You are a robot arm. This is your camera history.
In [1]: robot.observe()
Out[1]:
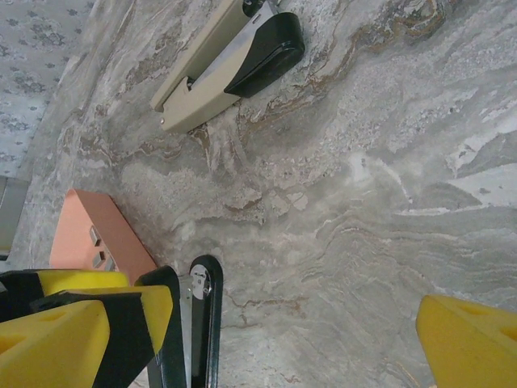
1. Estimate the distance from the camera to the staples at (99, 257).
39.8 centimeters
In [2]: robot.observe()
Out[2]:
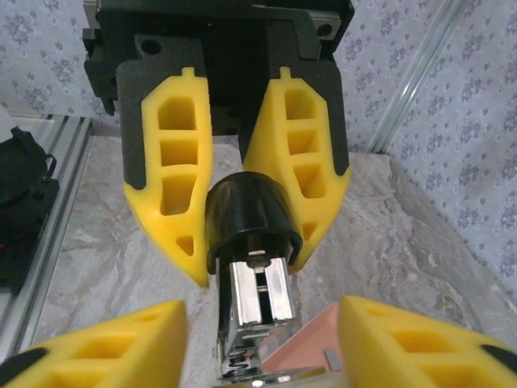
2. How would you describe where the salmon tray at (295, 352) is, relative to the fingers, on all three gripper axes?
right 4.4 centimeters, down 26.8 centimeters, forward 19.7 centimeters
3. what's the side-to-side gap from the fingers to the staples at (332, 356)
right 9.0 centimeters
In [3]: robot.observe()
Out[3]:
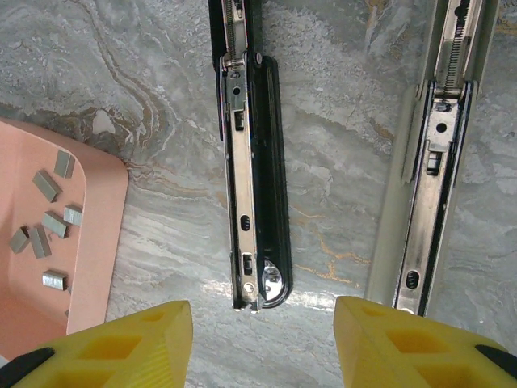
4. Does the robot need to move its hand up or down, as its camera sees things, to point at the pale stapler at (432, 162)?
up
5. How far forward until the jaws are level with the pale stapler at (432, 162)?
6.4 centimeters
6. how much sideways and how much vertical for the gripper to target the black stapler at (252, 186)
left 0.5 centimeters, up 0.4 centimeters
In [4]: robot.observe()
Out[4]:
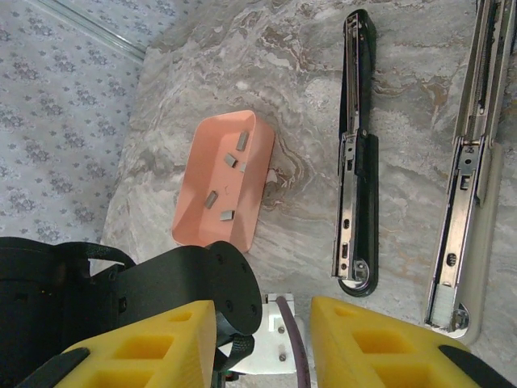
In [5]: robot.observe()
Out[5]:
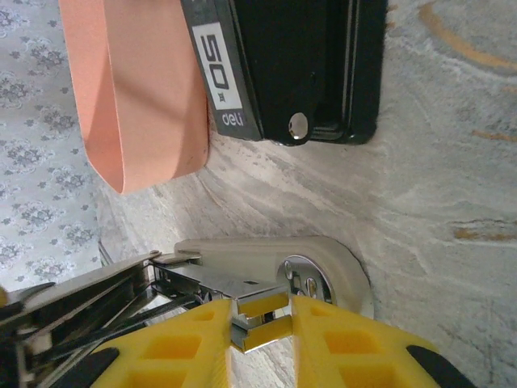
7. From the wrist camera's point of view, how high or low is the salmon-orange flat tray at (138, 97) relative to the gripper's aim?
up 5.3 centimeters
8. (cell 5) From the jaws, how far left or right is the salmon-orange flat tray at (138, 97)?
left 5.1 centimeters
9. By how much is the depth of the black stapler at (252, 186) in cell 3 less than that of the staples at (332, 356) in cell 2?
21.9 centimeters
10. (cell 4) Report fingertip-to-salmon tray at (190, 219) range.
38.4 centimeters
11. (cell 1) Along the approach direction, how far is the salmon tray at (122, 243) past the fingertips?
20.1 centimeters
